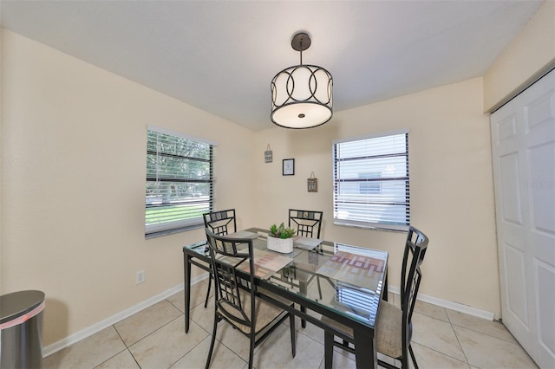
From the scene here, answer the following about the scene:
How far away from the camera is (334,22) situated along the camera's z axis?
4.30 feet

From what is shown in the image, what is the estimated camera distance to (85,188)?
1.72 metres

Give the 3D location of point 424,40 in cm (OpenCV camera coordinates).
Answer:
(114, -112, 147)

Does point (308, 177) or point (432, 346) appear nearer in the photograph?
point (432, 346)

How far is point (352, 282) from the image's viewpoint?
1195 mm

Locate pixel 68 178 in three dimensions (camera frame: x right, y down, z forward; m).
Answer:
(-1.80, -0.06, 1.63)

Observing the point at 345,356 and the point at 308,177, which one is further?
the point at 308,177

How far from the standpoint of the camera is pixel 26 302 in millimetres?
1193

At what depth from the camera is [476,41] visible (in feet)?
4.87

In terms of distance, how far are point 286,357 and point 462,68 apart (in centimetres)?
299

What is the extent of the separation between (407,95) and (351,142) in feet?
2.64

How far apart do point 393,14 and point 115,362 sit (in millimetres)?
3178

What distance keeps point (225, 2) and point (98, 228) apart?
7.06 ft

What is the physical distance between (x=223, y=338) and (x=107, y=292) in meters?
1.22

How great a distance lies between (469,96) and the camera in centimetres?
197

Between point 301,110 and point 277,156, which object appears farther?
point 277,156

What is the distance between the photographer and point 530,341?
144 centimetres

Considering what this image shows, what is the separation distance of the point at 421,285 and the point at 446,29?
2468 mm

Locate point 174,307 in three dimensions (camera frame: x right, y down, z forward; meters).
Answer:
(-1.14, 1.37, 2.10)

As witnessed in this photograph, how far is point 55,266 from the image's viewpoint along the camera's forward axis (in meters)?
1.57

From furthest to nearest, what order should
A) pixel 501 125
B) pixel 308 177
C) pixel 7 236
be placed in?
1. pixel 308 177
2. pixel 501 125
3. pixel 7 236

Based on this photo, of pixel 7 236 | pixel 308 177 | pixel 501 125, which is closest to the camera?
pixel 7 236

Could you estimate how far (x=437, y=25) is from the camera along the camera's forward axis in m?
1.34
